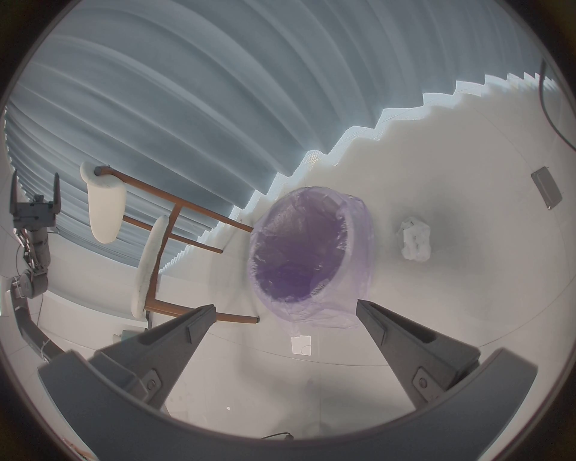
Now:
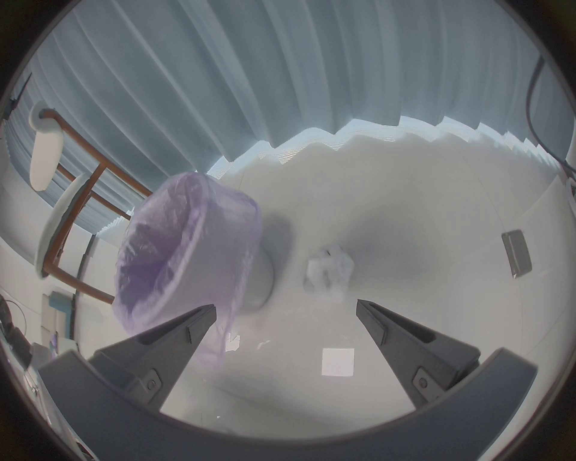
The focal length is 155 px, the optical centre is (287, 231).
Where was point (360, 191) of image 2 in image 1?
[413, 171]
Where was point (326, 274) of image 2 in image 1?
[414, 239]
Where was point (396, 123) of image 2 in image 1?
[421, 103]
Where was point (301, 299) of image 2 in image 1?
[397, 267]
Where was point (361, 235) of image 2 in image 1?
[427, 205]
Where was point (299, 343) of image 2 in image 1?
[404, 301]
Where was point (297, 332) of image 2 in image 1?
[400, 293]
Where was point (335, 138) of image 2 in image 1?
[374, 131]
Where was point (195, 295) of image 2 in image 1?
[356, 264]
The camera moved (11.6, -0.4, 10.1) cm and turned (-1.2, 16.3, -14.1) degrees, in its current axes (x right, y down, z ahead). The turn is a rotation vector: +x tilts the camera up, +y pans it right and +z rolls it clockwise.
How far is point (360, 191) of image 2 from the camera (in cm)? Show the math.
Match in image 1: (413, 171)
Lens distortion: too large to triangulate
Depth ≈ 38.0 cm
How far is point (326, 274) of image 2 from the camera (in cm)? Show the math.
Match in image 1: (414, 239)
Lens distortion: too large to triangulate
Depth ≈ 25.0 cm
